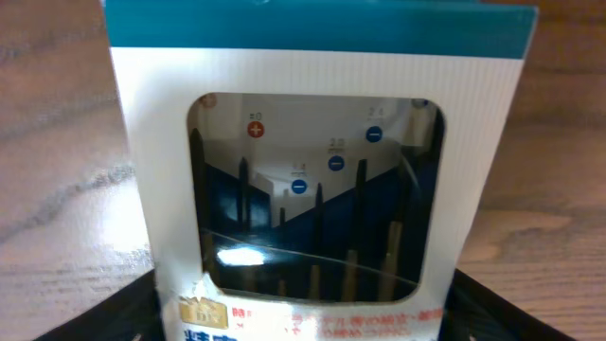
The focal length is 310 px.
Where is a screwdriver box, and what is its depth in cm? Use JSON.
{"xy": [314, 109], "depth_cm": 7.0}
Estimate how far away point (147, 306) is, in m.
0.070
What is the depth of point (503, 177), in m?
0.090
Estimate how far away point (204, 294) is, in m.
0.072
